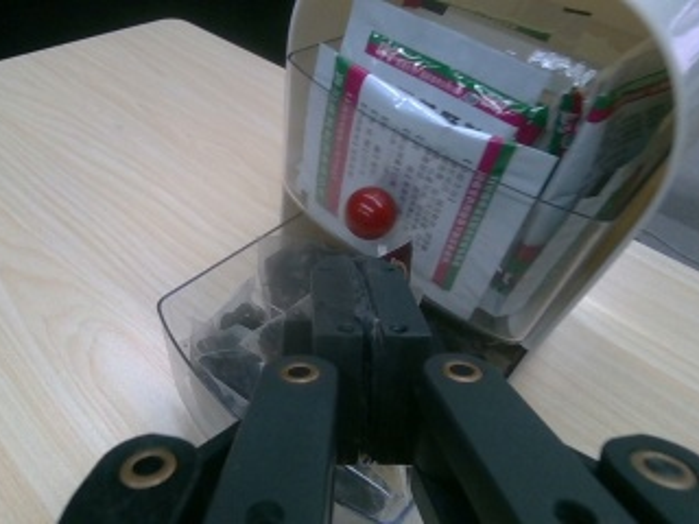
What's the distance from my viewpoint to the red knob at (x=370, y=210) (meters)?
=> approximately 0.153 meters
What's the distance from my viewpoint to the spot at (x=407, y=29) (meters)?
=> approximately 0.156 meters
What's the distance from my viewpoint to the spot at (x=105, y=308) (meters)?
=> approximately 0.275 meters
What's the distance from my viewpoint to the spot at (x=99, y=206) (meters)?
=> approximately 0.333 meters
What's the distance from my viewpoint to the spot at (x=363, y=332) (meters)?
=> approximately 0.083 meters
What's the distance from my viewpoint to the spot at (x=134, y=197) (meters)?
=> approximately 0.345 meters
